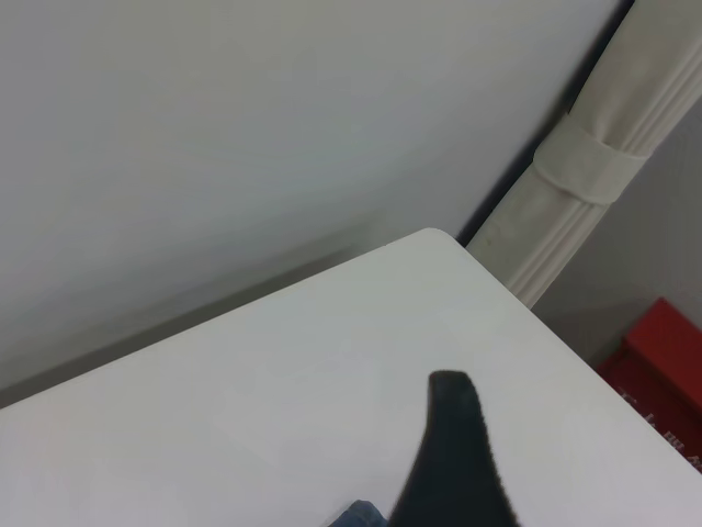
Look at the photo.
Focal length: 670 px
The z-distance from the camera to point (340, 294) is 70.9 cm.
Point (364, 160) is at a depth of 79.2 cm.
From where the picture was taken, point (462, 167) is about 105.8 cm away.
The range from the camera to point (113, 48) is 42.6 cm.
